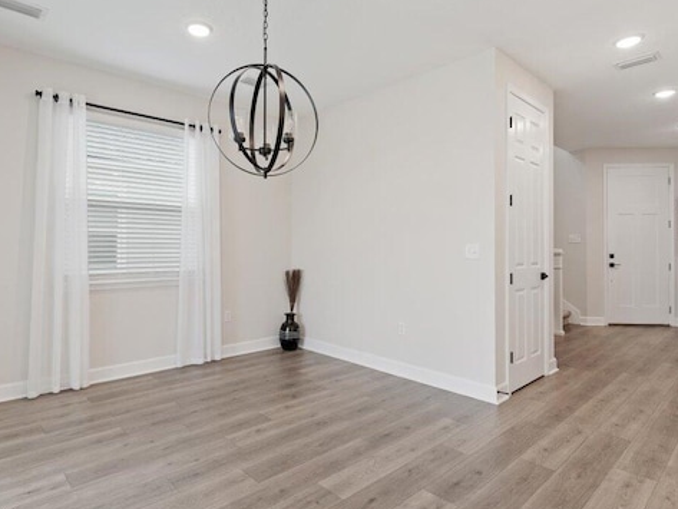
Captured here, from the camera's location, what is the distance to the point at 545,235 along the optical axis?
4.25 m

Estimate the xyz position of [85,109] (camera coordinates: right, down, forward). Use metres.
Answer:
(-2.25, -1.28, 3.61)

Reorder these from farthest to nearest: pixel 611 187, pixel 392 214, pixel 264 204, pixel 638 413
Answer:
pixel 611 187 → pixel 264 204 → pixel 392 214 → pixel 638 413

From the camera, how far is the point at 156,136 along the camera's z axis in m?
4.15

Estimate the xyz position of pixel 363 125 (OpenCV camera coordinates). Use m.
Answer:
(0.25, -1.37, 4.51)

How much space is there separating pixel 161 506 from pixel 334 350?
9.62ft

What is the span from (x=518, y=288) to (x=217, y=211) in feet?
9.95

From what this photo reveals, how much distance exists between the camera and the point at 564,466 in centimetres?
253

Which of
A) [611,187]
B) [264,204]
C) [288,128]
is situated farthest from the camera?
[611,187]

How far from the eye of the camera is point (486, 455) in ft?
8.63

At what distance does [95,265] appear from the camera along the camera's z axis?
3791 mm

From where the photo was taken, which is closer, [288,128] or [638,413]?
[288,128]

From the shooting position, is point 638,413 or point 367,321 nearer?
point 638,413

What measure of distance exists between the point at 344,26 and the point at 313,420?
9.33ft

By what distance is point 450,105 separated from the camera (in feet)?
12.2

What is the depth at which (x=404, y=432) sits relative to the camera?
9.57ft

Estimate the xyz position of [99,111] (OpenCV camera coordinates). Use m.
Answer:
(-2.20, -1.32, 3.76)

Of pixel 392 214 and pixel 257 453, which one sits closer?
pixel 257 453

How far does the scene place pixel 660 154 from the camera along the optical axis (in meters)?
6.97

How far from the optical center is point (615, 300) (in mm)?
7041

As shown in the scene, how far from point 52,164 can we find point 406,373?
143 inches

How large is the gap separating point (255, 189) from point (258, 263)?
2.86 feet

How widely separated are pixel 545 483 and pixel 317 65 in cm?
343
